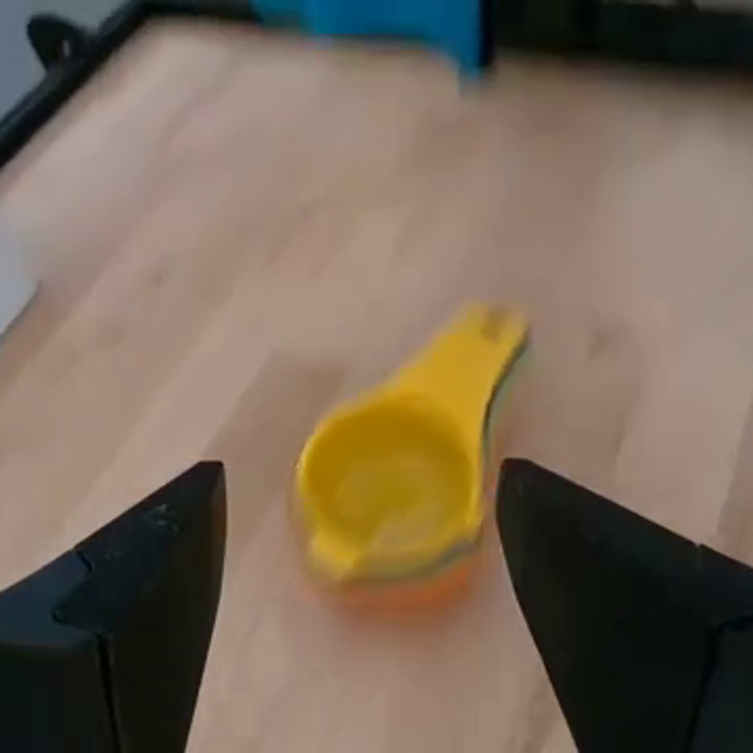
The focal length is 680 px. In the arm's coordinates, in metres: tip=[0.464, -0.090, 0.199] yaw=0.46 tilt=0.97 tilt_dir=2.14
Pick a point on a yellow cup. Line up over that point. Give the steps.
Yellow cup: at (390, 480)
Where the gripper would land: (409, 714)
Error right in the image ≈ 0.001 m
Error up in the image ≈ 0.089 m
Image right, in the arm's axes = (cos(yaw), sin(yaw)) = (cos(0.46), sin(0.46)) = (0.896, 0.444)
Image up, in the arm's axes = (-sin(yaw), cos(yaw)) = (-0.444, 0.896)
Move = error right × image right + error up × image up = 0.001 × (0.896, 0.444) + 0.089 × (-0.444, 0.896) = (-0.039, 0.080) m
New position = tip + move = (0.464, -0.090) + (-0.039, 0.080) = (0.425, -0.010) m
Length of the move = √((-0.039)² + 0.080²) = 0.089 m
Already lined up (within 0.02 m)? 0.089 ≥ 0.02, so no
